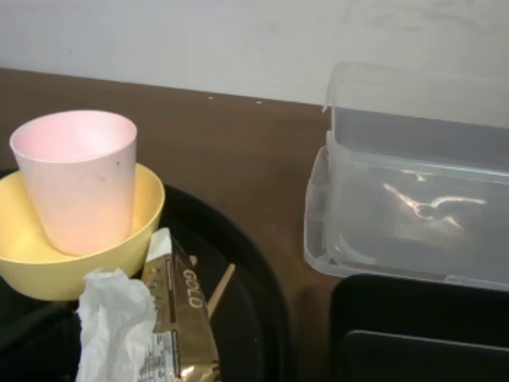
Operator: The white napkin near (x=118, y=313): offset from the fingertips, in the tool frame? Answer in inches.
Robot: left 3.4 inches; down 3.4 inches; forward 3.8 inches
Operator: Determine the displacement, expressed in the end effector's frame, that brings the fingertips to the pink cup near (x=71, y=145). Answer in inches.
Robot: left 6.5 inches; down 2.3 inches; forward 9.1 inches
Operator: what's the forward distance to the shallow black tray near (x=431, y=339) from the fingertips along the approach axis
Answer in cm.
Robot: 15.7 centimeters
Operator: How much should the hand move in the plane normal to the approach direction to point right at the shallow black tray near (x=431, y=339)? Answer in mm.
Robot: right 82 millimeters; down 163 millimeters
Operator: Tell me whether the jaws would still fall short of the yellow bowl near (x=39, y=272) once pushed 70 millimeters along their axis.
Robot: yes
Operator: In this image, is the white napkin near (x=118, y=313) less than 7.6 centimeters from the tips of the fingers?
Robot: no
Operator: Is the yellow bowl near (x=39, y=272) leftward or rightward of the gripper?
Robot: left
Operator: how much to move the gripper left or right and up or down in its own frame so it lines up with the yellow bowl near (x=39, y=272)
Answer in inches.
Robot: left 5.9 inches; down 3.9 inches
